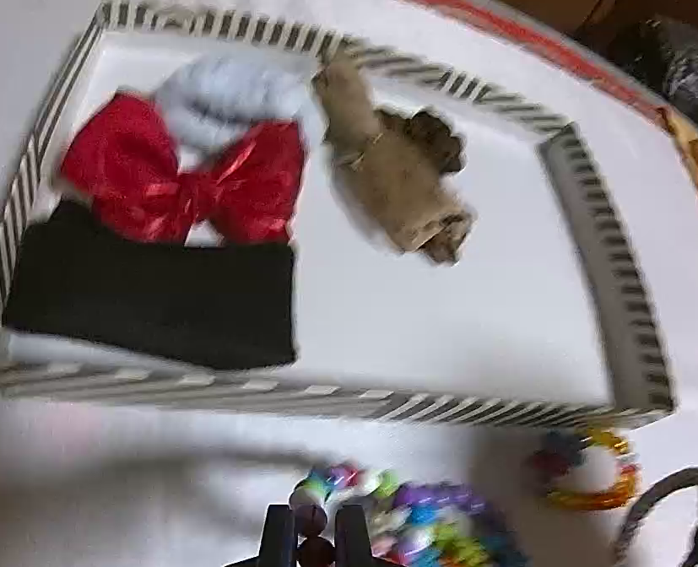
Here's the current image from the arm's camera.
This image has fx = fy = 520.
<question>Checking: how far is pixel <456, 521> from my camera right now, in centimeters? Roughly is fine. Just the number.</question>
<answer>19</answer>
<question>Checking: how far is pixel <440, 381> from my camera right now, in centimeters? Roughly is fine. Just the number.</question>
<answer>23</answer>
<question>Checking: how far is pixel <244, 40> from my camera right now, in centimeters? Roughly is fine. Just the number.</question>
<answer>29</answer>
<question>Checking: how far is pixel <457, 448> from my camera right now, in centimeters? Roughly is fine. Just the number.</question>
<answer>22</answer>
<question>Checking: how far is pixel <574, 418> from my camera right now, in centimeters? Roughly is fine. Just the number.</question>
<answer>22</answer>
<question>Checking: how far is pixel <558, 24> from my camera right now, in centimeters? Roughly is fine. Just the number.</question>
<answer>91</answer>
